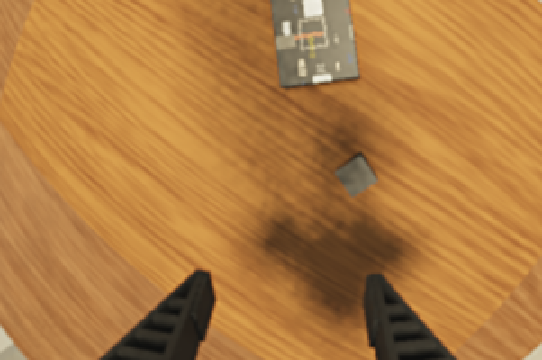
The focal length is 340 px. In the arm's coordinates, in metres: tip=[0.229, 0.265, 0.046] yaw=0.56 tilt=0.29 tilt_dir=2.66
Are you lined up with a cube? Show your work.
Cube: pixel (357, 175)
Spot straight below the gripper: (326, 198)
Gap right in the picture ≈ 0.023 m
Gap up in the picture ≈ 0.024 m
Picture right, in the arm's axes = (cos(yaw), sin(yaw)) = (cos(0.56), sin(0.56)) = (0.847, 0.531)
Picture up, in the arm's axes = (-sin(yaw), cos(yaw)) = (-0.531, 0.847)
Move = gap right * picture right + gap up * picture up = 0.023 * (0.847, 0.531) + 0.024 * (-0.531, 0.847) = (0.007, 0.033) m
Goal = tip + move = (0.229, 0.265) + (0.007, 0.033) = (0.236, 0.298) m
Distance to move = sqrt(0.007^2 + 0.033^2) = 0.034 m
Lined up (within 0.02 m)? 0.034 >= 0.02, so no
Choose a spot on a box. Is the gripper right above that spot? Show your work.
Box: pixel (314, 31)
Spot straight below the gripper: (326, 198)
Gap right in the picture ≈ -0.008 m
Gap up in the picture ≈ 0.122 m
Picture right, in the arm's axes = (cos(yaw), sin(yaw)) = (cos(0.56), sin(0.56)) = (0.847, 0.531)
Picture up, in the arm's axes = (-sin(yaw), cos(yaw)) = (-0.531, 0.847)
Move = gap right * picture right + gap up * picture up = -0.008 * (0.847, 0.531) + 0.122 * (-0.531, 0.847) = (-0.072, 0.099) m
Goal = tip + move = (0.229, 0.265) + (-0.072, 0.099) = (0.157, 0.364) m
Distance to move = sqrt((-0.072)^2 + 0.099^2) = 0.122 m
Lined up (within 0.02 m)? 0.122 >= 0.02, so no
